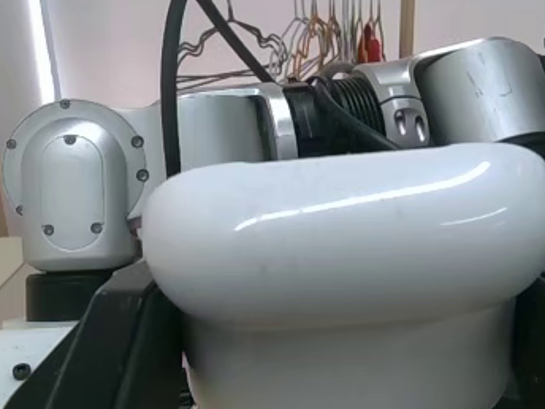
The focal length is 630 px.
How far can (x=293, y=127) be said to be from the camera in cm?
27.2

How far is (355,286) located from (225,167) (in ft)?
0.08

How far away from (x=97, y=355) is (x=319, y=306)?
0.03 metres

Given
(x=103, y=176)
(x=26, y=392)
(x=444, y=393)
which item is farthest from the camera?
(x=103, y=176)

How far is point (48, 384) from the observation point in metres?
0.07

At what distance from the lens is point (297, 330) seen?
8.6 centimetres

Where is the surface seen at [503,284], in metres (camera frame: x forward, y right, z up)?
(0.078, 0.029, -0.010)

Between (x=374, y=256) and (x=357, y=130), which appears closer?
(x=374, y=256)

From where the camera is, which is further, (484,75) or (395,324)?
(484,75)

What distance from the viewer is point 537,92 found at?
0.901ft

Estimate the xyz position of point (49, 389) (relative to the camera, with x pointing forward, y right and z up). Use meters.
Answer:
(0.066, -0.024, -0.020)

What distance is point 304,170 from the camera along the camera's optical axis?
0.267 feet

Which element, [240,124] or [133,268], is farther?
[240,124]

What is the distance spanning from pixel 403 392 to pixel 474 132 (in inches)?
7.95

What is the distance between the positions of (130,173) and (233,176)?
18.6 cm

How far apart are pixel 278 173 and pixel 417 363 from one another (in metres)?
0.04

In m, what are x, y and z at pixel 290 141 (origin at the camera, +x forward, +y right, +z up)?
(0.269, 0.008, 0.026)

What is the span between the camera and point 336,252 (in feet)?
0.24

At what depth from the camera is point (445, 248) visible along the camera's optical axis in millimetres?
75

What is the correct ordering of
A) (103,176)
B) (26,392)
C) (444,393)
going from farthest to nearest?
(103,176) > (444,393) > (26,392)

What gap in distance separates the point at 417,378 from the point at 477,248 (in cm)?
2.5

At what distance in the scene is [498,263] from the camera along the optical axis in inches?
2.99

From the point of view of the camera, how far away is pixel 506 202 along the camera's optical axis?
0.08 meters
